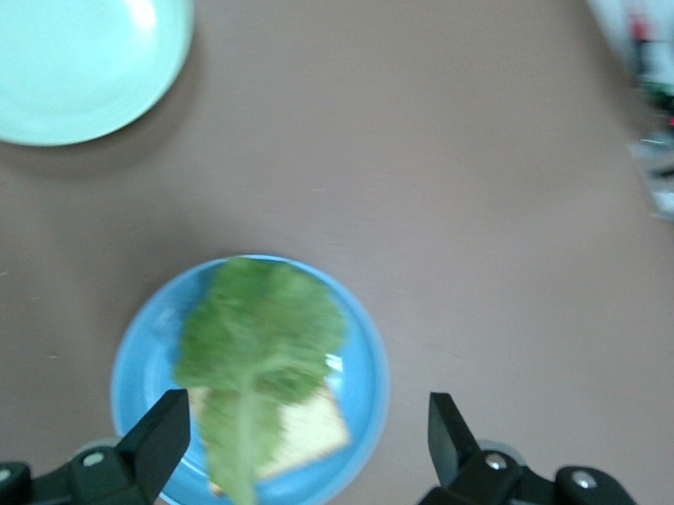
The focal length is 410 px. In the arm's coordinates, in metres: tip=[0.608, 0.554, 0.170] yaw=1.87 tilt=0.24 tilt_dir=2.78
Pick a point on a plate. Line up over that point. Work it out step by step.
Plate: pixel (145, 360)
Going straight down, the gripper lands at: (295, 349)
Error right in the picture ≈ -0.109 m
Error up in the picture ≈ -0.006 m
Picture right, in the arm's axes = (cos(yaw), sin(yaw)) = (cos(1.87), sin(1.87)) = (-0.295, 0.956)
Picture up, in the arm's axes = (-sin(yaw), cos(yaw)) = (-0.956, -0.295)
Move = error right × picture right + error up × picture up = -0.109 × (-0.295, 0.956) + (-0.006) × (-0.956, -0.295) = (0.038, -0.102) m
Goal = tip + move = (0.608, 0.554) + (0.038, -0.102) = (0.646, 0.452) m
Distance to move = √(0.038² + (-0.102)²) = 0.109 m
Lined up before the move (within 0.02 m)? 0.109 ≥ 0.02, so no
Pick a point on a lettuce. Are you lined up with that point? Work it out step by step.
Lettuce: pixel (260, 334)
Going straight down, the gripper lands at: (295, 349)
Error right in the picture ≈ -0.026 m
Error up in the picture ≈ 0.012 m
Picture right, in the arm's axes = (cos(yaw), sin(yaw)) = (cos(1.87), sin(1.87)) = (-0.295, 0.956)
Picture up, in the arm's axes = (-sin(yaw), cos(yaw)) = (-0.956, -0.295)
Move = error right × picture right + error up × picture up = -0.026 × (-0.295, 0.956) + 0.012 × (-0.956, -0.295) = (-0.004, -0.028) m
Goal = tip + move = (0.608, 0.554) + (-0.004, -0.028) = (0.604, 0.526) m
Distance to move = √((-0.004)² + (-0.028)²) = 0.028 m
Lined up (within 0.02 m)? 0.028 ≥ 0.02, so no
